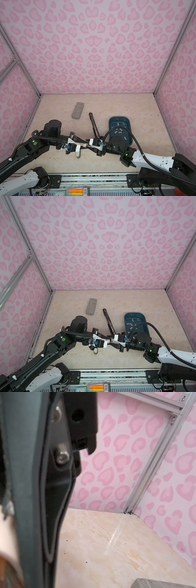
Along the camera's viewing axis, the spot at (128, 435) is 776 mm out.
From the viewpoint of this photo, the spot at (124, 479) is 865 mm away.
Relative to the spot at (82, 400), the spot at (110, 571) is further back by 371 mm.
The spot at (167, 438) is at a depth of 828 mm.
